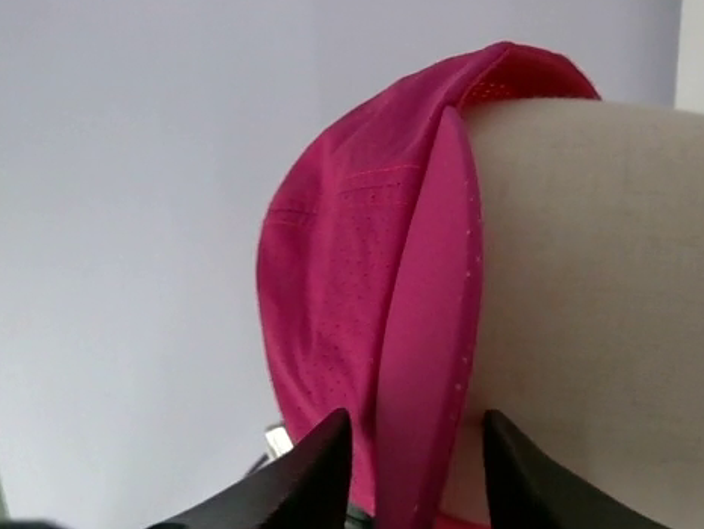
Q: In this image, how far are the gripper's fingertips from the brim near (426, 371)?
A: ~1.3 inches
